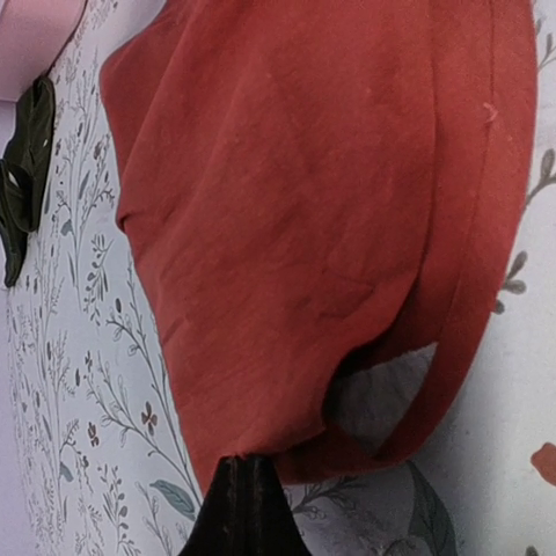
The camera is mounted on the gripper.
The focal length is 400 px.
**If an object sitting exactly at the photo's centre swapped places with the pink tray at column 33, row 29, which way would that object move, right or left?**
left

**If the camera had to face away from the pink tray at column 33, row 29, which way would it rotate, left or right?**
right

